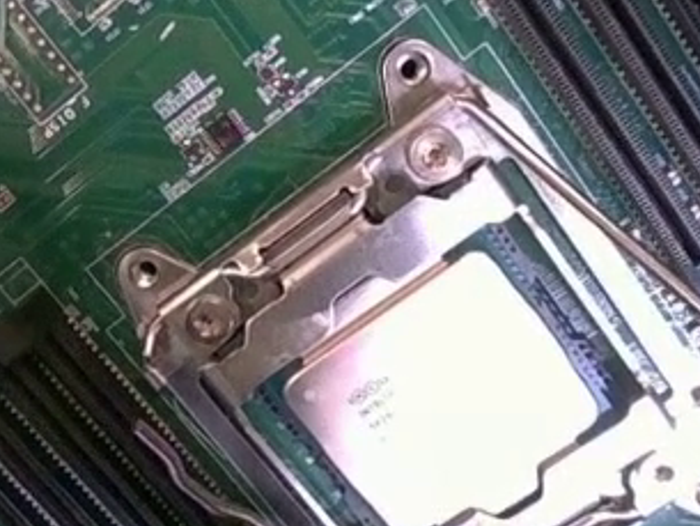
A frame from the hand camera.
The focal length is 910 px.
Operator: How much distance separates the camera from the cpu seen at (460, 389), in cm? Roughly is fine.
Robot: 16 centimetres.
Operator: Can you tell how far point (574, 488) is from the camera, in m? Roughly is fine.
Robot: 0.16 metres.
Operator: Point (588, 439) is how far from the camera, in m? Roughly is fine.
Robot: 0.16 metres.
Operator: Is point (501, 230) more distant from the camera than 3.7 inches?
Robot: Yes.
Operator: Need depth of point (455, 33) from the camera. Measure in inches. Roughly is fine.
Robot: 6 inches.
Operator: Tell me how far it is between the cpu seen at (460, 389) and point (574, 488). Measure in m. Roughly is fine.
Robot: 0.03 metres.
